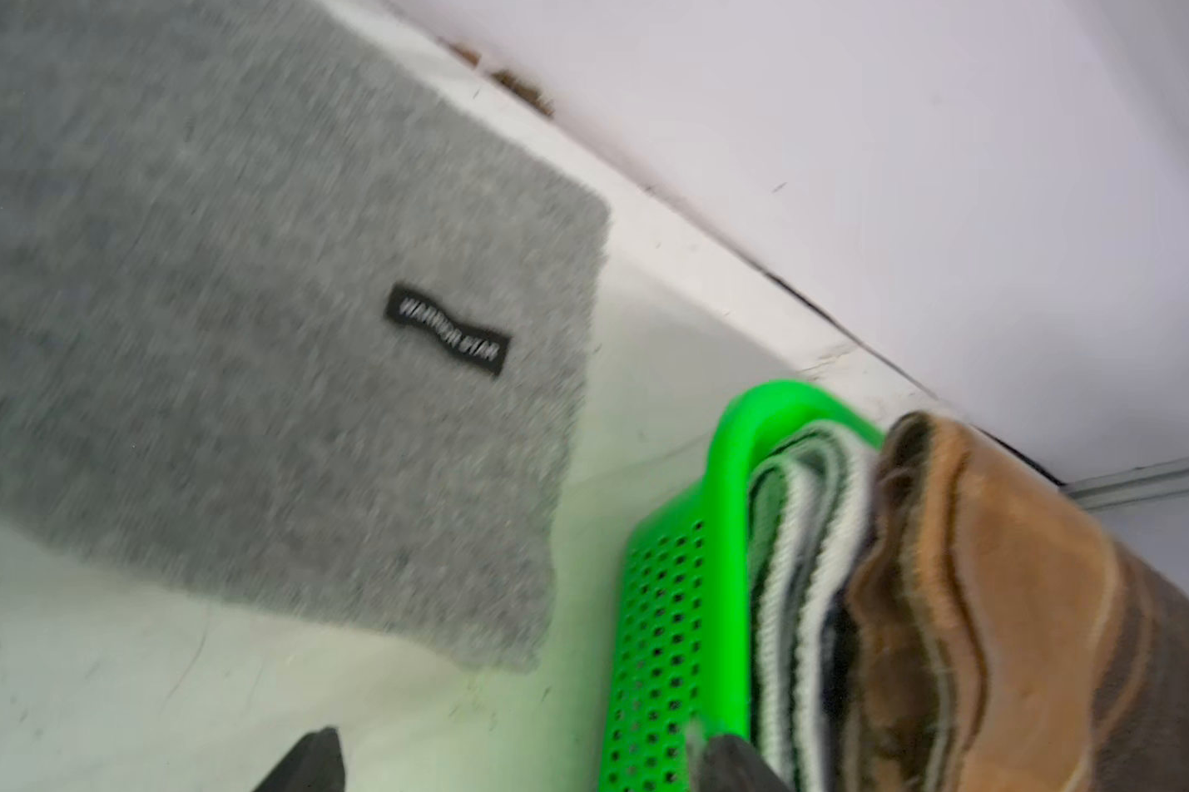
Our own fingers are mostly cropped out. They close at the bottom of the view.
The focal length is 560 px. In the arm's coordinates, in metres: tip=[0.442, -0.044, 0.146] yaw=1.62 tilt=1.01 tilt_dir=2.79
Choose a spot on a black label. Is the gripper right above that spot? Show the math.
Black label: pixel (478, 345)
Spot straight below the gripper: (344, 743)
Gap right in the image ≈ 0.019 m
Gap up in the image ≈ 0.128 m
Image right, in the arm's axes = (cos(yaw), sin(yaw)) = (cos(1.62), sin(1.62)) = (-0.049, 0.999)
Image up, in the arm's axes = (-sin(yaw), cos(yaw)) = (-0.999, -0.049)
Move = gap right · image right + gap up · image up = 0.019 · (-0.049, 0.999) + 0.128 · (-0.999, -0.049) = (-0.129, 0.013) m
Goal = tip + move = (0.442, -0.044) + (-0.129, 0.013) = (0.313, -0.031) m
Distance to move = √((-0.129)² + 0.013²) = 0.130 m
Lined up (within 0.02 m)? 0.130 ≥ 0.02, so no
